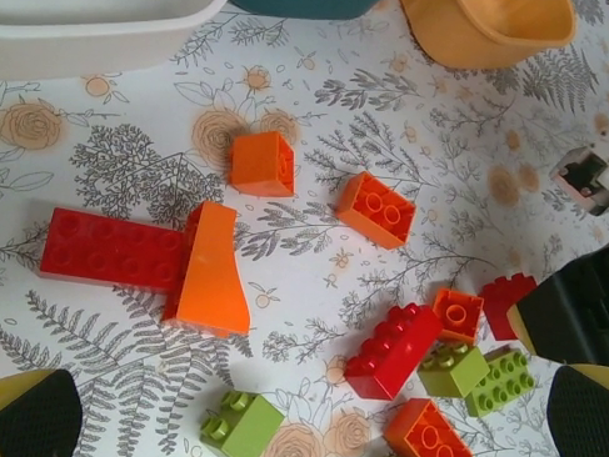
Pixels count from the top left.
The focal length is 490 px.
**Question:** How far does the far-edge white tub at (64, 36) lie from the point of view of this shot?
(A) 20.6 cm (B) 44.7 cm
**Answer:** A

**Question:** the camera and point (375, 247) more than 46 cm apart?
(A) Yes (B) No
**Answer:** B

**Question:** Seen from the camera, which is farther off, point (241, 144) or point (519, 85)?
(A) point (241, 144) (B) point (519, 85)
**Answer:** B

**Question:** depth of point (503, 14)
(A) 72.1 cm (B) 48.3 cm (C) 32.3 cm
**Answer:** B

**Question:** Between the far-edge white tub at (64, 36) and point (519, 85), how far is it?
(A) 95.0 cm (B) 63.9 cm (C) 42.9 cm
**Answer:** C

